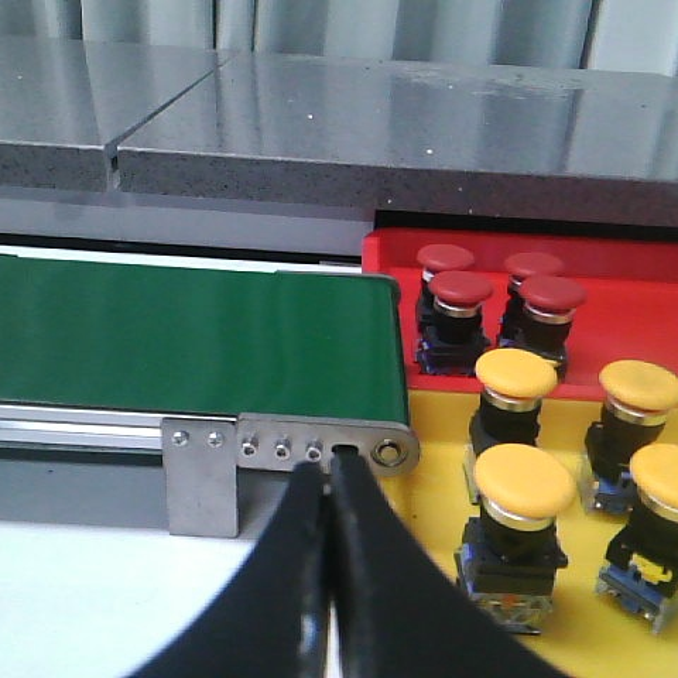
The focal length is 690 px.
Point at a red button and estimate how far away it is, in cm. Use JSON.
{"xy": [458, 288], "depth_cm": 40.9}
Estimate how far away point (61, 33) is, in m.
1.152
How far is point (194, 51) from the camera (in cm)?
106.2
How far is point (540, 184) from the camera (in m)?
0.562
